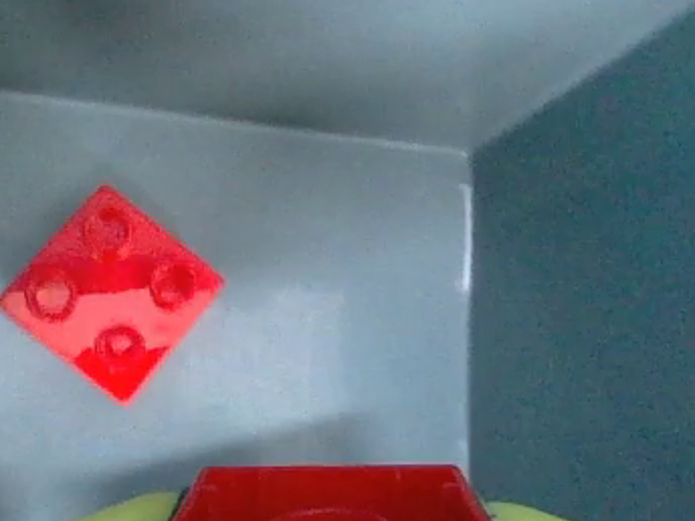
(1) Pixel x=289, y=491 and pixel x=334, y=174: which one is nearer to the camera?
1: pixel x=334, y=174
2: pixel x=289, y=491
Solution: 2
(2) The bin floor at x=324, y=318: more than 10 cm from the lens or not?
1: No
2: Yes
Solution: 2
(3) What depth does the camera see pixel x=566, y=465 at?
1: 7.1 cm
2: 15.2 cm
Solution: 2
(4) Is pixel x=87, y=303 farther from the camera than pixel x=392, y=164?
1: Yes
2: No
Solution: 2
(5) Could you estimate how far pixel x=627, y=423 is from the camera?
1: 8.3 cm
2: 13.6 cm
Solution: 2
